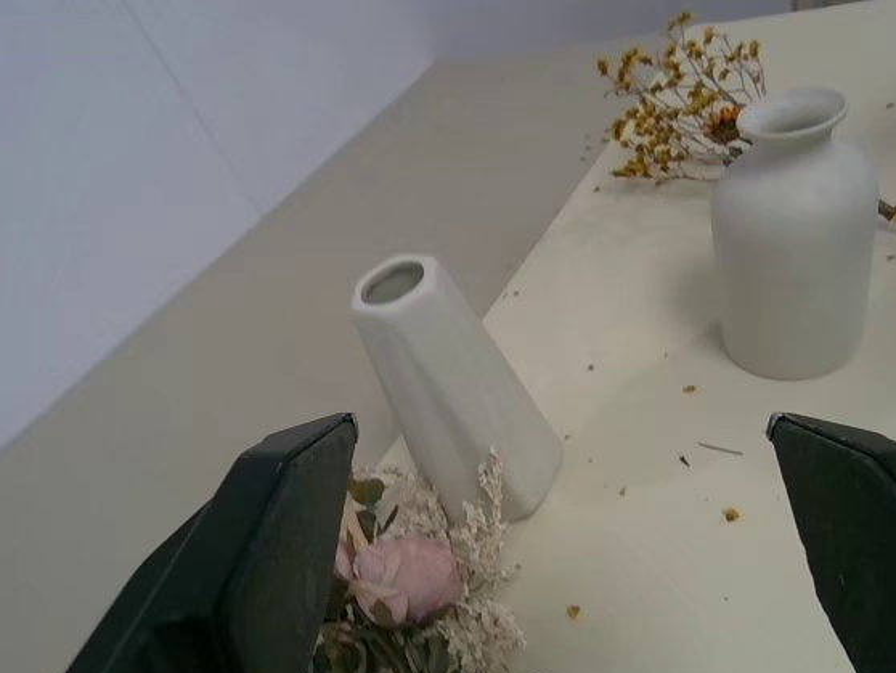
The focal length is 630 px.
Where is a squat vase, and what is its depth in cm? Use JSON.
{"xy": [795, 241], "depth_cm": 29.1}
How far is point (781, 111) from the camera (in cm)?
29.8
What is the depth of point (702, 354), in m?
0.388
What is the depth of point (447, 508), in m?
0.353
